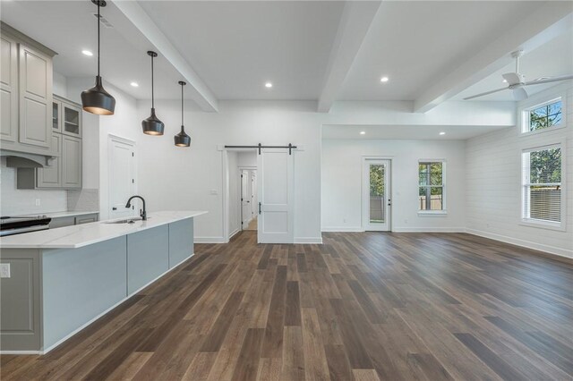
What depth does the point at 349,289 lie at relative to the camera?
3051 mm

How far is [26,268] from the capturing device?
1831mm

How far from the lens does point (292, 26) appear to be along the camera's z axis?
3.07 meters

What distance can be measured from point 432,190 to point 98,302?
27.5ft

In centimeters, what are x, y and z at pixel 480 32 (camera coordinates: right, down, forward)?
(268, -219, 321)

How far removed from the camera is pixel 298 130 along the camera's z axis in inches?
221

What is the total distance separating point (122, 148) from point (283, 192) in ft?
11.9

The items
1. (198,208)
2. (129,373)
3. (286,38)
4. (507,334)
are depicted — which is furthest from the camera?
(198,208)

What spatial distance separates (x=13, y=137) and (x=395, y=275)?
570 centimetres

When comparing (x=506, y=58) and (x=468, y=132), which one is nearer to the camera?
(x=506, y=58)

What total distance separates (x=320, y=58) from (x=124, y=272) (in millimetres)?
4170

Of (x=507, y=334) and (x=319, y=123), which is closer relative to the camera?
(x=507, y=334)

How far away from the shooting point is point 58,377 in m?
1.61

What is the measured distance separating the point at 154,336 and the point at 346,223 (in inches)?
238

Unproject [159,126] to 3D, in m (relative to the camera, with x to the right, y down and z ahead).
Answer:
(-1.87, -0.94, 3.42)

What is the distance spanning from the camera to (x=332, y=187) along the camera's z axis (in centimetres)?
730

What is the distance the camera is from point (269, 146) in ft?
18.3

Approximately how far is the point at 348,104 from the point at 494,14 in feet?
9.83

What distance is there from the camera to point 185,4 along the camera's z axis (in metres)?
2.70

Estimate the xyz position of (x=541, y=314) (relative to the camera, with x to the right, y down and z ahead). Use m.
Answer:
(2.69, 1.31, 2.45)

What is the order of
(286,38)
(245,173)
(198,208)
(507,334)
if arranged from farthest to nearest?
1. (245,173)
2. (198,208)
3. (286,38)
4. (507,334)

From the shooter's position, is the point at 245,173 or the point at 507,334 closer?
the point at 507,334

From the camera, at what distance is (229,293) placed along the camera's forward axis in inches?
116
